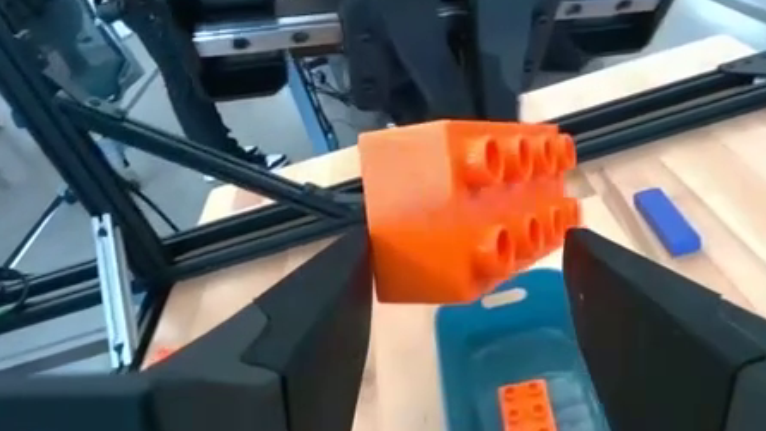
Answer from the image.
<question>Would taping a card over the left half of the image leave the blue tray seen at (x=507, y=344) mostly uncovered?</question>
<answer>yes</answer>
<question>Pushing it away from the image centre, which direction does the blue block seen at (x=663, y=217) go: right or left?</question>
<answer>right</answer>
